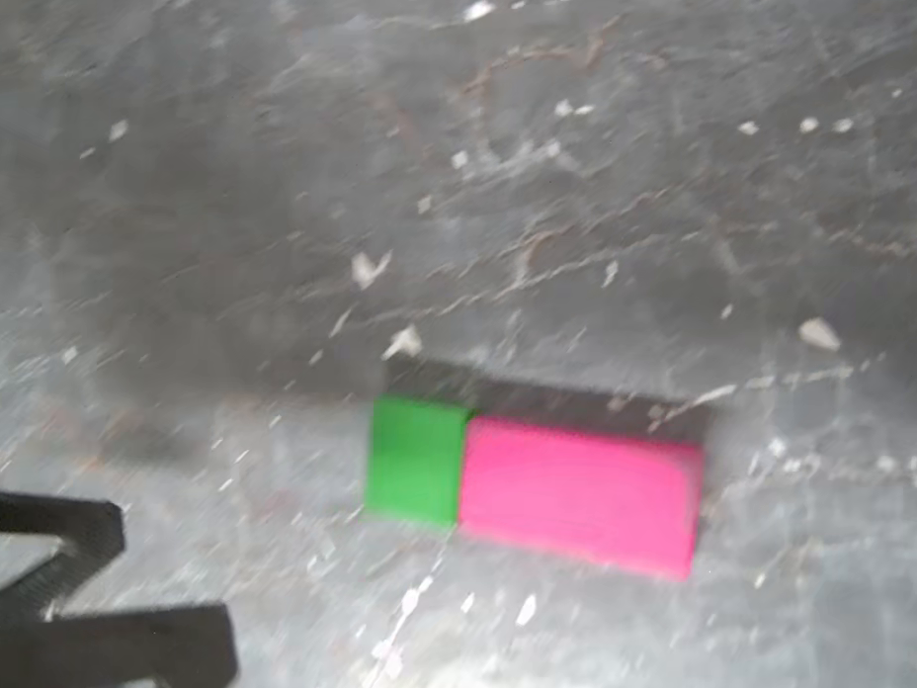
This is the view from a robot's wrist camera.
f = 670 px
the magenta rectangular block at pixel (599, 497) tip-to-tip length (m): 0.06
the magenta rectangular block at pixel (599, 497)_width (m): 0.03
